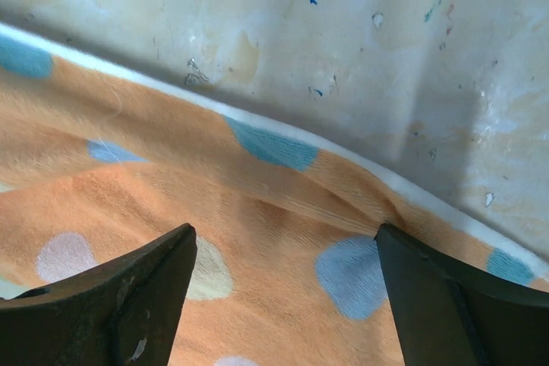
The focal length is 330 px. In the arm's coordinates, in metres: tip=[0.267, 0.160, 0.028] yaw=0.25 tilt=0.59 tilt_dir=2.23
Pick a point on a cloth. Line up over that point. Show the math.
Cloth: at (116, 158)
Going straight down, the gripper lands at: (295, 219)
Offset right in the image ≈ -0.096 m
Offset up in the image ≈ 0.024 m
Image right, in the arm's axes = (cos(yaw), sin(yaw)) = (cos(0.25), sin(0.25)) = (0.969, 0.247)
Image up, in the arm's axes = (-sin(yaw), cos(yaw)) = (-0.247, 0.969)
Move = offset right × image right + offset up × image up = -0.096 × (0.969, 0.247) + 0.024 × (-0.247, 0.969) = (-0.099, 0.000) m
Goal = tip + move = (0.267, 0.160) + (-0.099, 0.000) = (0.168, 0.160) m
Distance to move = √((-0.099)² + 0.000²) = 0.099 m
Lined up before the move (within 0.02 m)? 0.099 ≥ 0.02, so no
